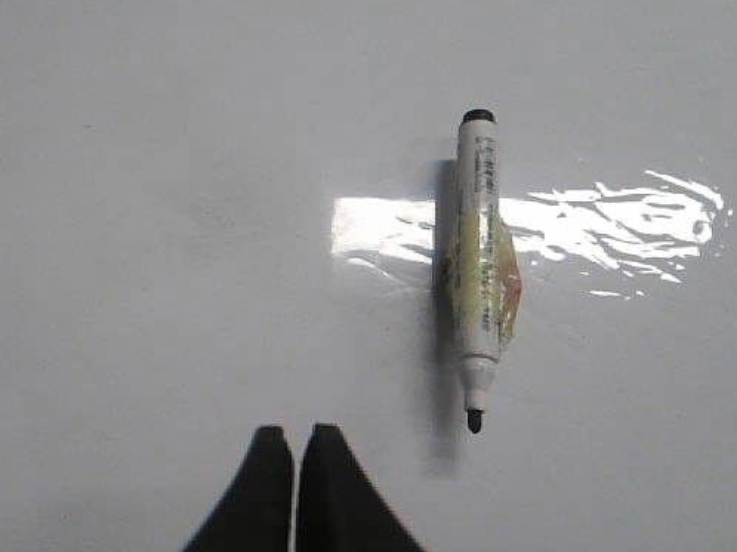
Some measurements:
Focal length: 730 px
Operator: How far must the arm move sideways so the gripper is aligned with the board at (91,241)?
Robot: left by 0.078 meters
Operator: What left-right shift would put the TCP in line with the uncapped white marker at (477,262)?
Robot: right by 0.067 meters
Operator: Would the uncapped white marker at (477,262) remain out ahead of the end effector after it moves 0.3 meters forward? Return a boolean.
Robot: false
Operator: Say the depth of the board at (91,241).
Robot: 0.288 meters
